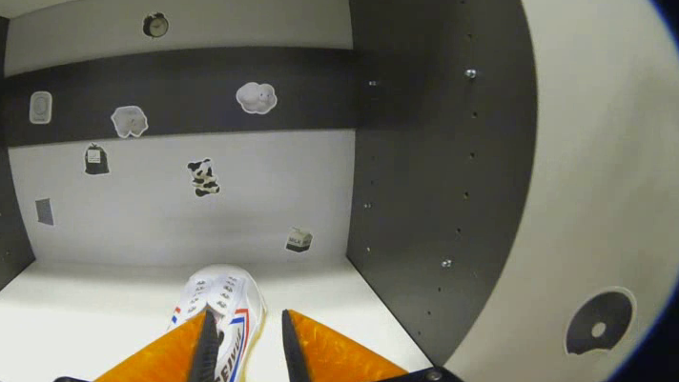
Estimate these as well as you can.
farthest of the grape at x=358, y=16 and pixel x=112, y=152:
Grape not visible
